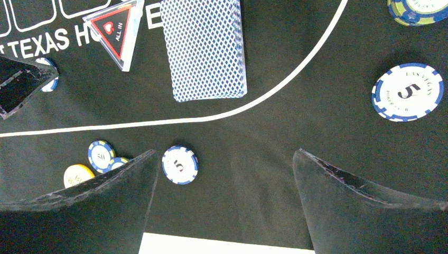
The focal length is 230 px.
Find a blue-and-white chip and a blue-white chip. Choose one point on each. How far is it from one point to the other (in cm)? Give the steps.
Blue-and-white chip: pixel (101, 153), depth ~ 26.7 cm
Blue-white chip: pixel (179, 160), depth ~ 23.2 cm
Gap across the image ~ 10.0 cm
Depth gap = 26.7 - 23.2 = 3.5 cm
Distance = sqrt(gap across the image**2 + depth gap**2) = sqrt(10.0**2 + 3.5**2) = 10.6 cm
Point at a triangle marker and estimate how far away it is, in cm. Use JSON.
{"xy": [114, 22], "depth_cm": 22.4}
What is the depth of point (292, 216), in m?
0.213
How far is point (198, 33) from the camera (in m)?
0.190
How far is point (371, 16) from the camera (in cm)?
16.7
